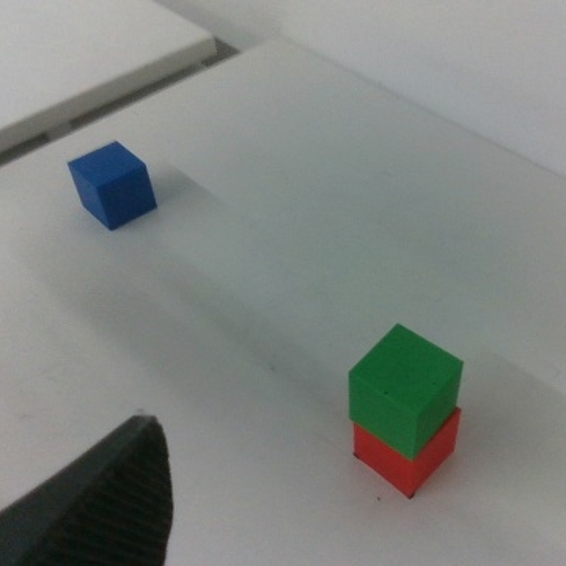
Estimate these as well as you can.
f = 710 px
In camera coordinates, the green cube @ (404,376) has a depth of 41 centimetres.
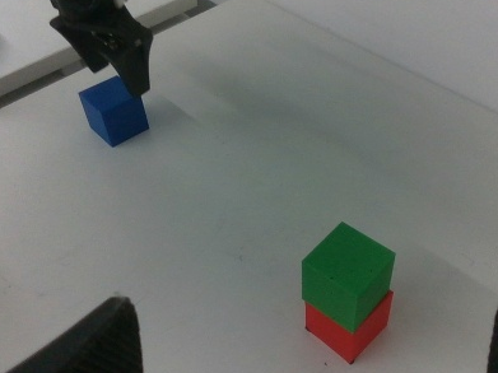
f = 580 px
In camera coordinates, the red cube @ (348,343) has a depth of 45 centimetres.
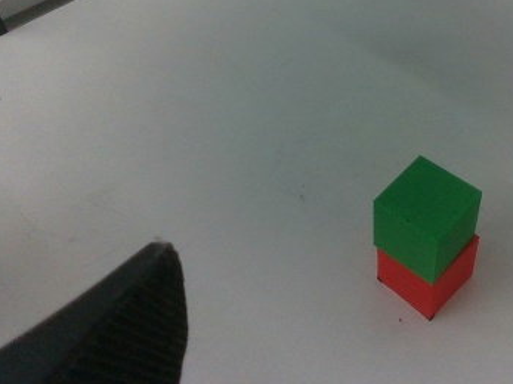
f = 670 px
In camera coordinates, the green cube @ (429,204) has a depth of 41 centimetres.
